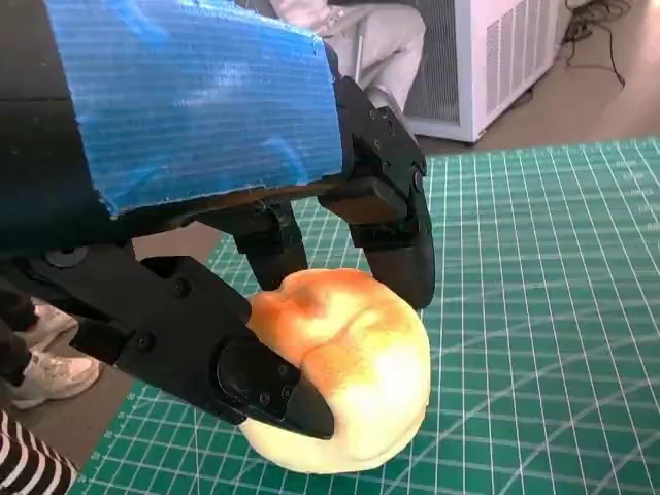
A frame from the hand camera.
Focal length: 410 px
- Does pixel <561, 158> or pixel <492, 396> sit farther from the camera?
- Pixel <561, 158>
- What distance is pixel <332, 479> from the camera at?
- 15.4 centimetres
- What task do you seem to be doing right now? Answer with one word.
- Grasping
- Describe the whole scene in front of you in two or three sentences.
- My black mechanical fingers, with a strip of blue material above them, are around a round, golden-topped item that looks like a bread bun. Below it is a green surface marked with a pale grid. In the background there is a white appliance-like unit with vents, some dark cables on the floor, and parts of people, including a light-coloured shoe.
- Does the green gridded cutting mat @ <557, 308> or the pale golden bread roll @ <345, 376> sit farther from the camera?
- The green gridded cutting mat
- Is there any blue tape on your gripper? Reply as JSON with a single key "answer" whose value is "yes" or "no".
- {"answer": "yes"}
